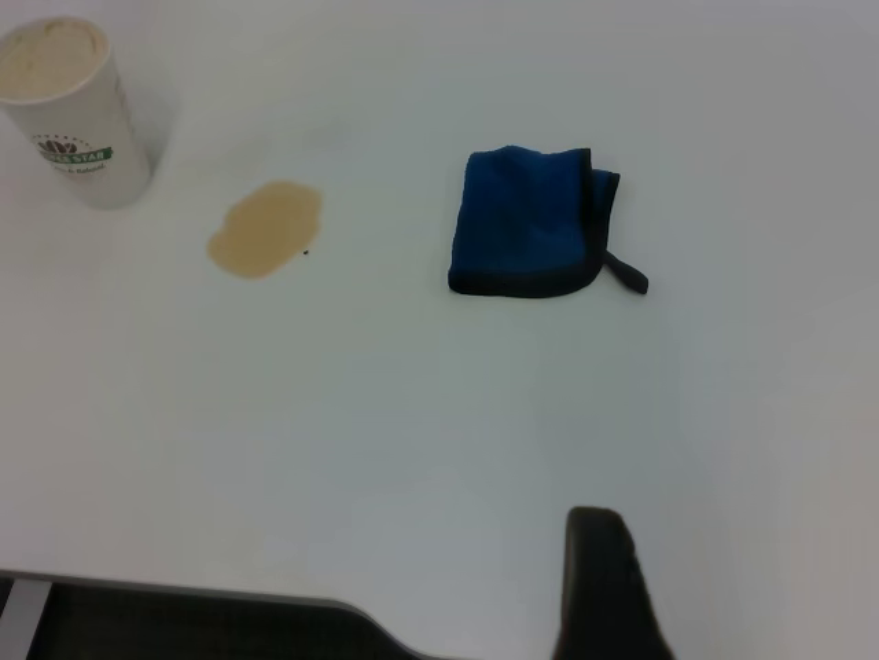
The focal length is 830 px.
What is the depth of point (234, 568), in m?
0.48
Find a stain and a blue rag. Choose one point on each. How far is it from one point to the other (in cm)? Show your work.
Stain: at (269, 227), depth ≈ 62.2 cm
Blue rag: at (536, 209), depth ≈ 59.5 cm
Difference across the image ≈ 19.5 cm
Depth difference = 62.2 - 59.5 = 2.7 cm
Total distance = √(difference across the image² + depth difference²) = √(19.5² + 2.7²) = 19.7 cm
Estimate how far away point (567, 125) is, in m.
0.66
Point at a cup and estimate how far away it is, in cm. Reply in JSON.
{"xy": [74, 123], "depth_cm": 56.3}
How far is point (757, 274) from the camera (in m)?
0.57
